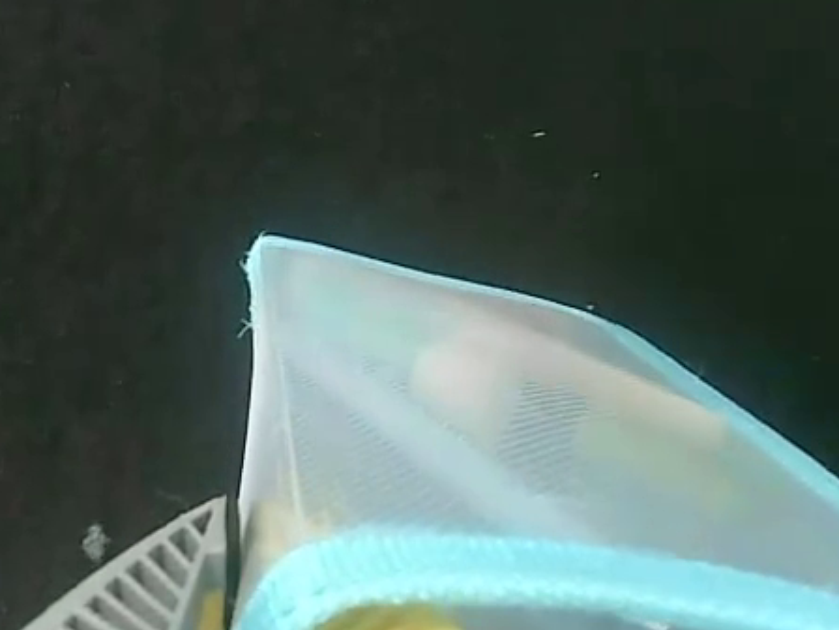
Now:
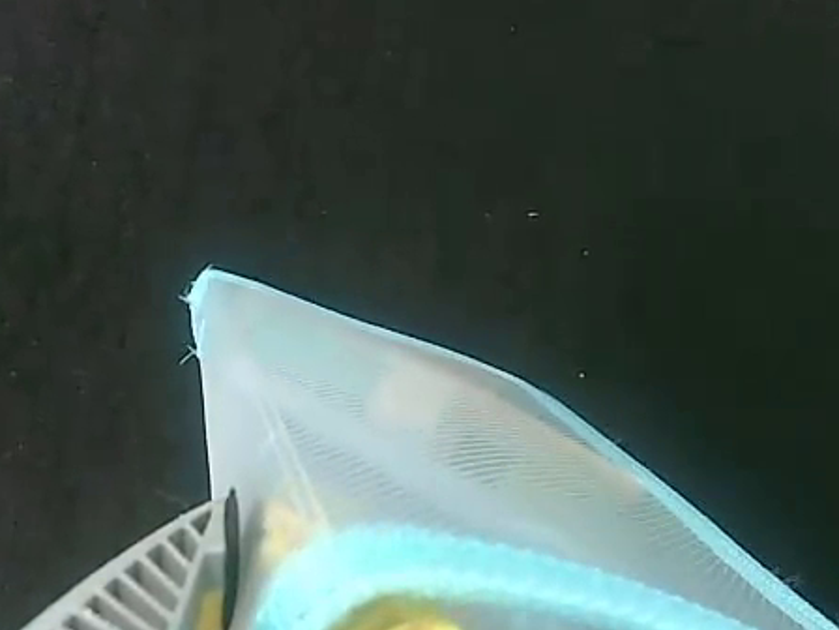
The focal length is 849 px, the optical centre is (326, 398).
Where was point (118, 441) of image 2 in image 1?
[101, 384]
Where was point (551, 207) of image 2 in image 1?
[561, 125]
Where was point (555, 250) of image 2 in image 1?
[564, 172]
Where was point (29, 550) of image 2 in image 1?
[10, 499]
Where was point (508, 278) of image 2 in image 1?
[514, 203]
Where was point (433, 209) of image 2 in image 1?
[433, 128]
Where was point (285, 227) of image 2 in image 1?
[274, 151]
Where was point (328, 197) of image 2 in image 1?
[320, 117]
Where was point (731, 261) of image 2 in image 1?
[753, 182]
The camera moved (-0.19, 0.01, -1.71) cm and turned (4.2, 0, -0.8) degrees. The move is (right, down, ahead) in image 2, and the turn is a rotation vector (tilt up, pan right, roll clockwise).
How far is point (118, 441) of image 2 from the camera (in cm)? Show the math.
In image 1: (101, 384)
Lens distortion: small
With the camera's turn undone = (101, 384) rotated by (-4.2, 0, 0.8) degrees = (100, 443)
Shift in x = 100 - 118 = -18 px
Pixels from centre = 100 - 326 = -226 px
Depth = (focal length * move right - pixels from centre * move ahead) / shift = (849 * (-0.19) - (-226) * (-1.71)) / (-18) = (-161.31 - 386.46) / (-18) = -547.77 / (-18) = 30.4 cm
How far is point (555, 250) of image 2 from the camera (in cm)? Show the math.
In image 1: (564, 172)
Lens distortion: small
With the camera's turn undone = (564, 172) rotated by (-4.2, 0, 0.8) degrees = (563, 241)
Shift in y = 241 - 250 = -9 px, too small to triangulate
Estimated depth ≈ 32.1 cm
